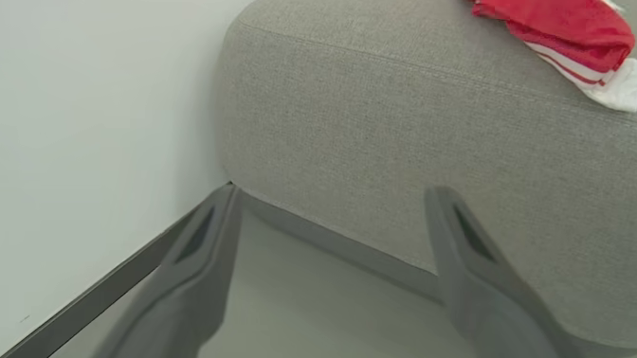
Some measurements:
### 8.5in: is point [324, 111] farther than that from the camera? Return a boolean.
true

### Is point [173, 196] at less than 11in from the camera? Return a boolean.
false

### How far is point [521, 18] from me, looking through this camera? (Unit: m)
0.369m

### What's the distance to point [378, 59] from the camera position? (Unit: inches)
17.0in

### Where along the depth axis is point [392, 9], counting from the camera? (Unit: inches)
18.0in

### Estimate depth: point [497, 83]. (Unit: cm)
38.6cm

